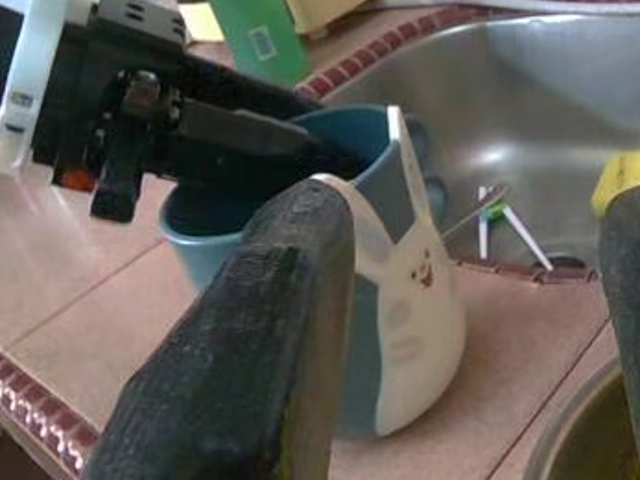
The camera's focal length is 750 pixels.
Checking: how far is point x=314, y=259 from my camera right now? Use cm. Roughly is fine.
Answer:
8 cm.
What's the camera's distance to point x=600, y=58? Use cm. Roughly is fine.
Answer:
57 cm.
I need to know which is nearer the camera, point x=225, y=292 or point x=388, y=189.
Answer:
Point x=225, y=292.
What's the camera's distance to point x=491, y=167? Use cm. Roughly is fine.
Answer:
69 cm.
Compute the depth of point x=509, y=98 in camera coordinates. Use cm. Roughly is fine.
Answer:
66 cm.
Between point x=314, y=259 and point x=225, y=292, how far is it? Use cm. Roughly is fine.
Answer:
1 cm.
